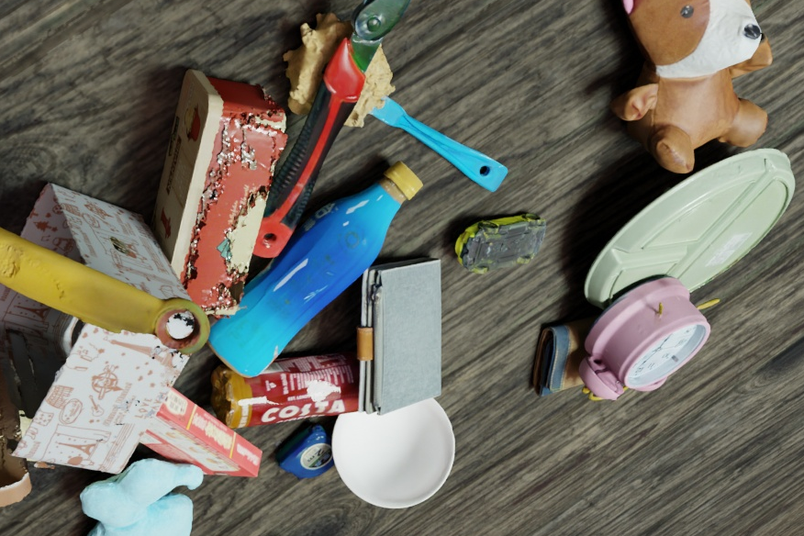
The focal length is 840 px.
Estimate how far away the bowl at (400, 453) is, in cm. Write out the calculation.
Endpoints: (331, 451), (455, 451)
Physical span ≈ 12.3 cm
Span in pixels = 455 - 331 = 124 px
Depth = focal length × physical span / span in pixels = 840 × 12.3 / 124 = 83.3 cm
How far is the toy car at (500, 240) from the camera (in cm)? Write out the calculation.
Endpoints: (454, 251), (546, 229)
Physical span ≈ 8.8 cm
Span in pixels = √((546 - 454)² + (251 - 229)²) = 95 px
Depth = focal length × physical span / span in pixels = 840 × 8.8 / 95 = 77.8 cm
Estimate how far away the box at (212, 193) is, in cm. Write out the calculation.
Endpoints: (260, 87), (204, 311)
Physical span ≈ 17.1 cm
Span in pixels = √((260 - 204)² + (311 - 87)²) = 231 px
Depth = focal length × physical span / span in pixels = 840 × 17.1 / 231 = 62.2 cm
